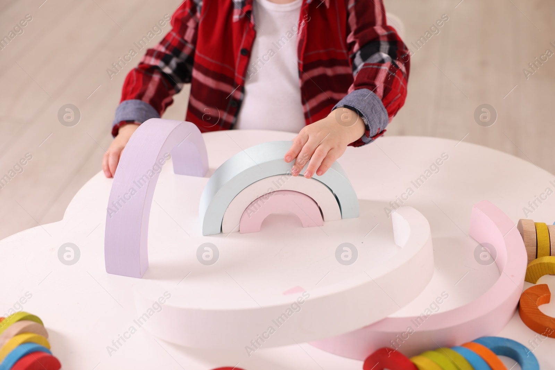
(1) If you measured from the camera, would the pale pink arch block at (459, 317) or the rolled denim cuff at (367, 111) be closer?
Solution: the pale pink arch block
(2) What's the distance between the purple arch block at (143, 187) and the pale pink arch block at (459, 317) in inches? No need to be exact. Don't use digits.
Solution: sixteen inches
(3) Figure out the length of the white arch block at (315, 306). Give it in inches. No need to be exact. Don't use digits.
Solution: thirteen inches
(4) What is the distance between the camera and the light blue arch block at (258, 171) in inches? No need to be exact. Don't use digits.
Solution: thirty-nine inches
